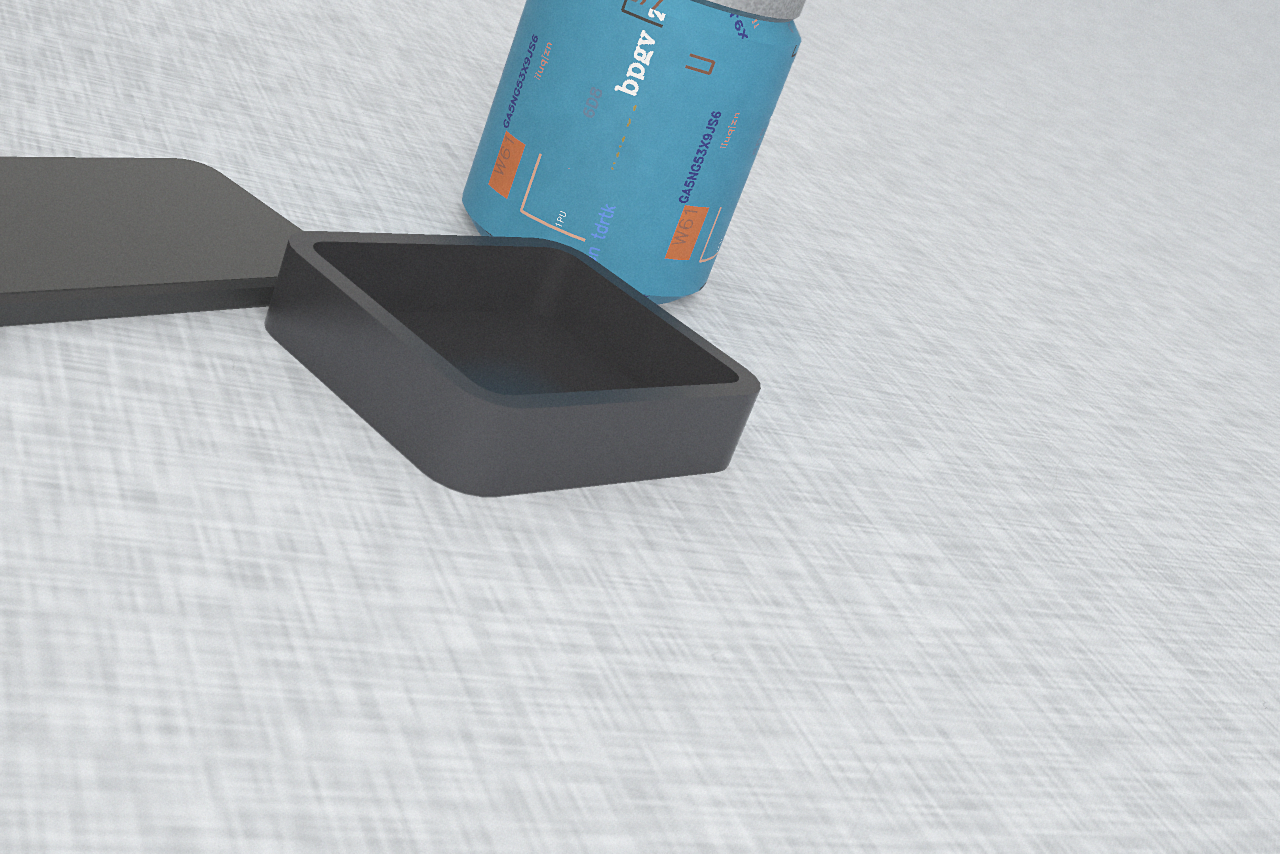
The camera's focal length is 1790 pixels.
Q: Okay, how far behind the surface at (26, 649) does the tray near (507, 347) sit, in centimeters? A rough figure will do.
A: 18 cm
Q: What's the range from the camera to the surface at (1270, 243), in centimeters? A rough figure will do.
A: 102 cm
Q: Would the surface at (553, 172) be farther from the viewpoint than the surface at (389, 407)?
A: yes
